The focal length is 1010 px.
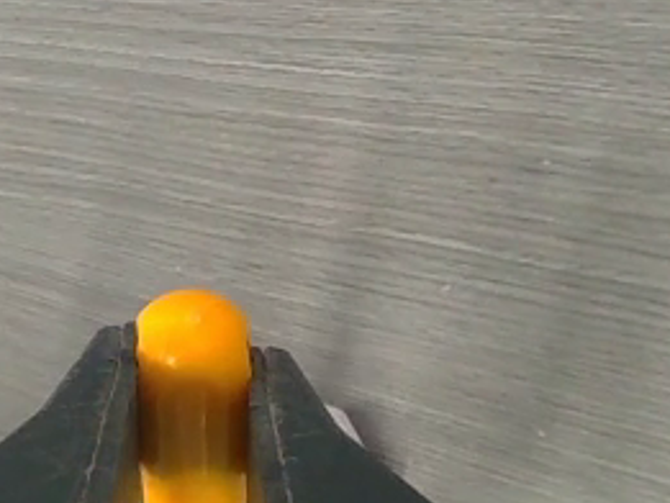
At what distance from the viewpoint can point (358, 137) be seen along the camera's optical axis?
1.144 ft

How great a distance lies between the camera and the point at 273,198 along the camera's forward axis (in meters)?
0.36

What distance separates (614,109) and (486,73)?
43 millimetres

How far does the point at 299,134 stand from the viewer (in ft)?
1.18

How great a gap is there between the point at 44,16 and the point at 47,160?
0.07 m

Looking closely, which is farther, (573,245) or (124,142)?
(124,142)

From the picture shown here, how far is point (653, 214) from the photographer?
0.30 meters

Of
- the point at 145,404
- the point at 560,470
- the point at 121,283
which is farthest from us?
the point at 121,283

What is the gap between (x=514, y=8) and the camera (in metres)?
0.33

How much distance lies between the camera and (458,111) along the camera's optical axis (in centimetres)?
33.4

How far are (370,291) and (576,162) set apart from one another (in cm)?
7.7

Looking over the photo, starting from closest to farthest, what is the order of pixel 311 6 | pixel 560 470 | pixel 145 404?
pixel 145 404, pixel 560 470, pixel 311 6

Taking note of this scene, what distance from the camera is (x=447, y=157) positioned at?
1.094 feet

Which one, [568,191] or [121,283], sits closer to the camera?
[568,191]

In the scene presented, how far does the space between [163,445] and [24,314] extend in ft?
0.95

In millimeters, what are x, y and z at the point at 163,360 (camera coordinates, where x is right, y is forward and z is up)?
(-23, 132, -14)

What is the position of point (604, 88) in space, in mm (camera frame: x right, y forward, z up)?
(80, 313, 49)

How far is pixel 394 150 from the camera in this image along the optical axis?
1.123 ft

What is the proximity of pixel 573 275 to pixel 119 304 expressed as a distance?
0.17 metres

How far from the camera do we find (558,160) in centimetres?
31.7

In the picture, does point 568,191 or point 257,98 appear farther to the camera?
point 257,98

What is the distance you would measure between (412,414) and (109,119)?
0.17 meters

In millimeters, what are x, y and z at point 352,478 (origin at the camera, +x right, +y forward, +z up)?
(1, 92, -20)
